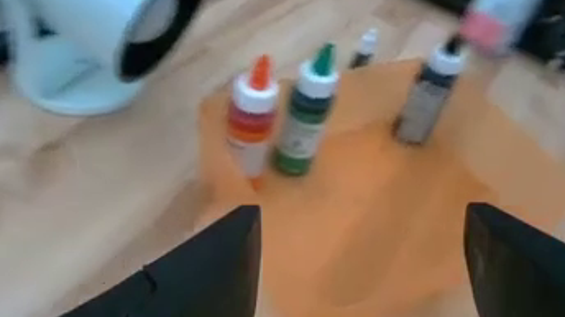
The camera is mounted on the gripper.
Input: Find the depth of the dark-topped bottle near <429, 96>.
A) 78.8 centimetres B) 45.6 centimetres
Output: B
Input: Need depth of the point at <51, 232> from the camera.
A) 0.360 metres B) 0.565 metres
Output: A
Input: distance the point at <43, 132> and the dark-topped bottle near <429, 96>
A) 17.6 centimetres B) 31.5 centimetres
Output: B
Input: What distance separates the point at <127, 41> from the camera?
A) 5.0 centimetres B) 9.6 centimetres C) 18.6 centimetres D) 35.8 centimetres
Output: D
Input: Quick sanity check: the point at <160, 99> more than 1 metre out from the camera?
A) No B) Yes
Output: A
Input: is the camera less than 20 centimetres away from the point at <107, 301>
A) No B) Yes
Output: B
